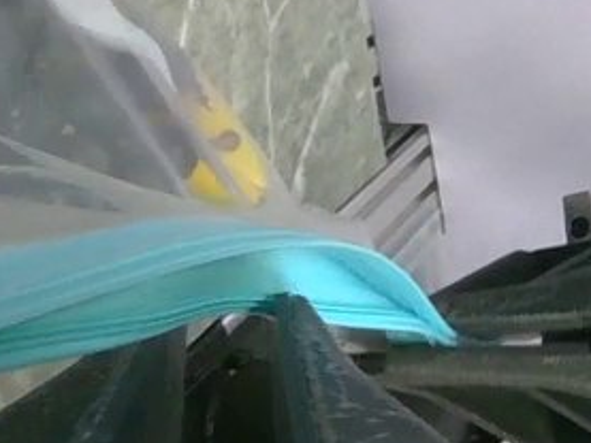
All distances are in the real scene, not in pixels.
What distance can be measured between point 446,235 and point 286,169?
238 millimetres

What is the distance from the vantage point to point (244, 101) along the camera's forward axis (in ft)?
1.660

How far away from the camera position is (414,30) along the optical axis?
668 millimetres

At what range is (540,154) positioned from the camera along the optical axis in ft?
2.185

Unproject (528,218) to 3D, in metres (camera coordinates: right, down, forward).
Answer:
(0.173, -0.003, 0.696)

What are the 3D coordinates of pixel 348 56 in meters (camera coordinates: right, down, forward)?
(0.034, -0.108, 0.601)

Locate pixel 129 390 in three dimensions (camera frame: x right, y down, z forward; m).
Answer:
(-0.019, 0.020, 0.107)

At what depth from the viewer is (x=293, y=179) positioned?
55.5cm

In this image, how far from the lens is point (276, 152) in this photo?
1.763ft

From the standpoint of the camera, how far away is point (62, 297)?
4.80 inches

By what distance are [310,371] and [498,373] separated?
0.314 feet

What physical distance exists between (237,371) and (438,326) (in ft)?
0.997

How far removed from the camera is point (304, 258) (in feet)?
0.487

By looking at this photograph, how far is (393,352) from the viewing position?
19.4 cm

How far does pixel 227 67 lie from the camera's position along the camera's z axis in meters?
0.491
